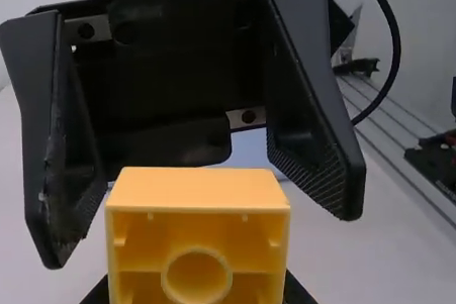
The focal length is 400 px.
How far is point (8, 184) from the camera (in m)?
0.552
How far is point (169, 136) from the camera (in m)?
0.151
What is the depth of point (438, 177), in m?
0.499
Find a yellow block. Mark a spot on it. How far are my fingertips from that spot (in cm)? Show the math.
Where the fingertips would meet: pixel (195, 288), depth ≈ 9.5 cm
Yellow block: pixel (197, 193), depth ≈ 7.2 cm
Ahead = object depth - fingertip depth = 7.2 - 9.5 = -2.3 cm
Right of the fingertips ≈ 0.0 cm
Down from the fingertips ≈ -2.6 cm
Distance = √(ahead² + right² + down²) = √((-2.3)² + 0.0² + (-2.6)²) = 3.5 cm
